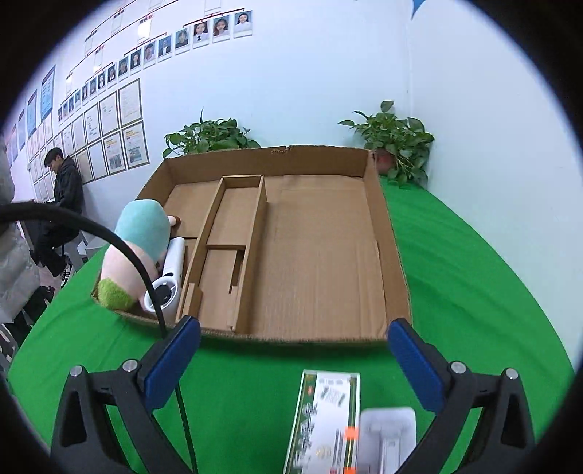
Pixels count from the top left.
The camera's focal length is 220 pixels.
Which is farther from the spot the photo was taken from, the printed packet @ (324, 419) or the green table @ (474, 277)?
green table

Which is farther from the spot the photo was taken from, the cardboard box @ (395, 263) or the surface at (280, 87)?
surface at (280, 87)

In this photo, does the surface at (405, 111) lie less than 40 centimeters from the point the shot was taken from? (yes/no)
No

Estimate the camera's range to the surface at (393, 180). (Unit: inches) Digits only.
37.1

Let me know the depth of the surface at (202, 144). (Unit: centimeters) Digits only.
100.4

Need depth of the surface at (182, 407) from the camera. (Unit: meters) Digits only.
0.200

